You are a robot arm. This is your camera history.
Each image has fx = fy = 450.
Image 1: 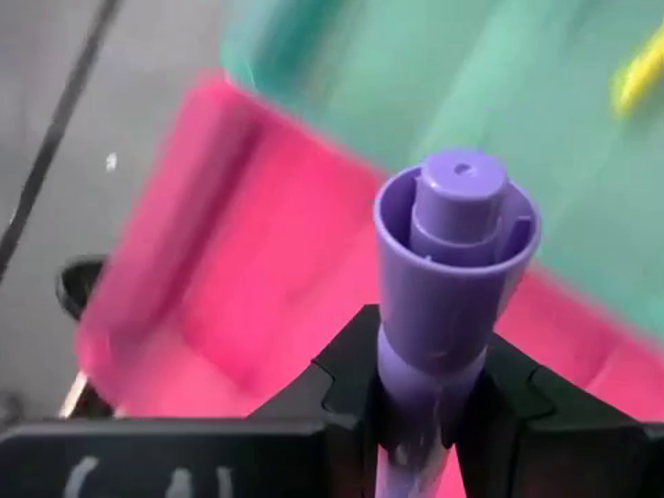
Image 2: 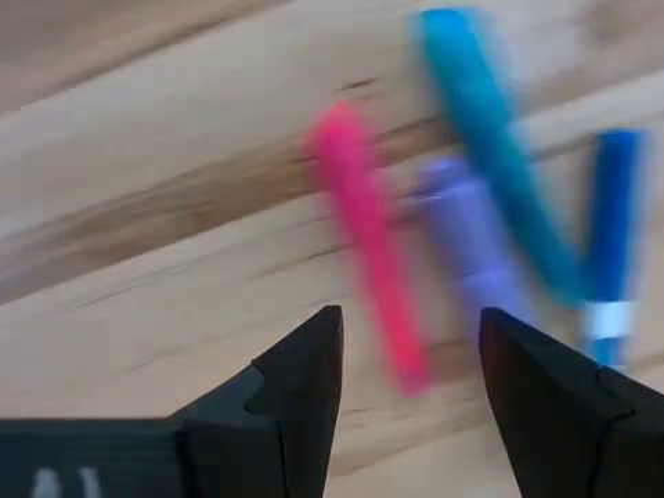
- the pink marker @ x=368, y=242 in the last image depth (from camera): 12.0 centimeters
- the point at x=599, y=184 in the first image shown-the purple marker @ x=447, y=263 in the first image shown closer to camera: the purple marker @ x=447, y=263 in the first image shown
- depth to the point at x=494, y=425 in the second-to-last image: 6.6 centimeters
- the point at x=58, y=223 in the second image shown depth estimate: 12.4 centimeters
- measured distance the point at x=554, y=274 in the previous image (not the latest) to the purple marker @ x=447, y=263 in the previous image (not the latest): 19.6 centimeters
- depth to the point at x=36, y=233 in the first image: 173.5 centimeters
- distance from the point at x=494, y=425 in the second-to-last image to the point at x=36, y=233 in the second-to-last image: 199.7 centimeters
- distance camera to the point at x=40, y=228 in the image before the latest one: 172.8 centimeters
